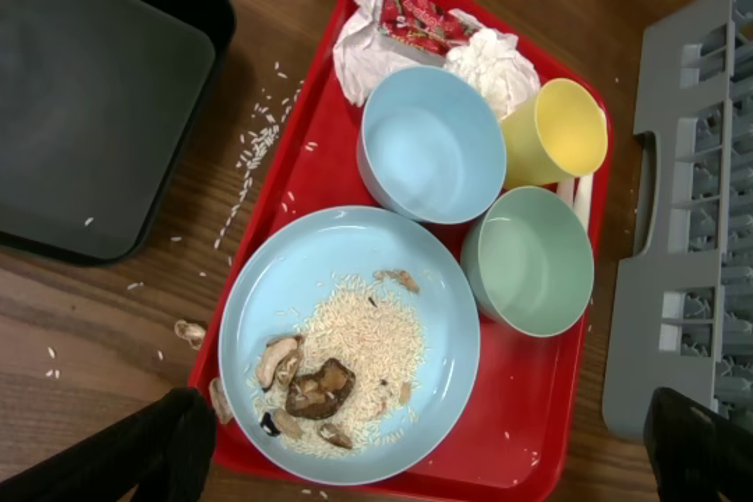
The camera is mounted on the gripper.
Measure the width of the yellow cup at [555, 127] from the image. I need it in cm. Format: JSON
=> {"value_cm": 8.4}
